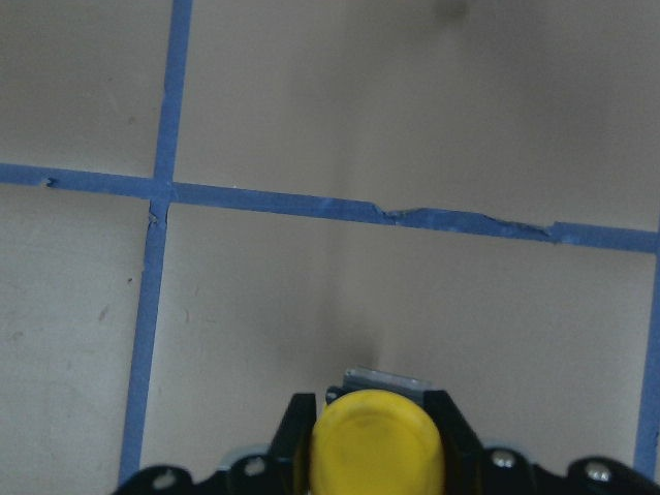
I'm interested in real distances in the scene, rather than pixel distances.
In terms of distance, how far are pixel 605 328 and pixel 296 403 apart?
0.154 m

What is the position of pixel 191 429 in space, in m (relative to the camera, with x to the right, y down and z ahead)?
(-0.067, 0.088, 0.234)

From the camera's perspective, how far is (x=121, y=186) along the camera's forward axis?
0.238 m

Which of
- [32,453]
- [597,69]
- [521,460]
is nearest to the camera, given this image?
[521,460]

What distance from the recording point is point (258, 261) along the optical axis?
23.2 centimetres

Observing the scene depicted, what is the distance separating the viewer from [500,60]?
22.4cm

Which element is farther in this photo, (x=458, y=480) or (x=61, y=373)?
(x=61, y=373)

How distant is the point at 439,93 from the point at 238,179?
0.342ft

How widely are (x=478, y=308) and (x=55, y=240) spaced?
21.0 centimetres

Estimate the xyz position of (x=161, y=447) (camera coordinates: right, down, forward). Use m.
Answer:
(-0.082, 0.098, 0.235)

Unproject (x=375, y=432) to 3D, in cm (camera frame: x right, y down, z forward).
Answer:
(1.3, 5.2, 13.5)

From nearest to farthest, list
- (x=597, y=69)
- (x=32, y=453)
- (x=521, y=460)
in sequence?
(x=521, y=460), (x=597, y=69), (x=32, y=453)

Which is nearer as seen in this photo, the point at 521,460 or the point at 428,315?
the point at 521,460

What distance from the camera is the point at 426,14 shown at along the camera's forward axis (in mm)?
227

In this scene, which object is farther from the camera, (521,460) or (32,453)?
(32,453)

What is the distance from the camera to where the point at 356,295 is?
0.748 ft

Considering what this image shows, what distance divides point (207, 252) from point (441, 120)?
129 millimetres

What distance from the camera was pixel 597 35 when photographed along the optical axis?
0.722ft

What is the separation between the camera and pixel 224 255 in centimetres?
23.4

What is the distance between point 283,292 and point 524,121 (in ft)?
0.454

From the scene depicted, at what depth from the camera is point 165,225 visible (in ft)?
0.775

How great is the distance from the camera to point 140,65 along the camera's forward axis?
0.783ft

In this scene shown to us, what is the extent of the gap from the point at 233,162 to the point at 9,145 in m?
0.117
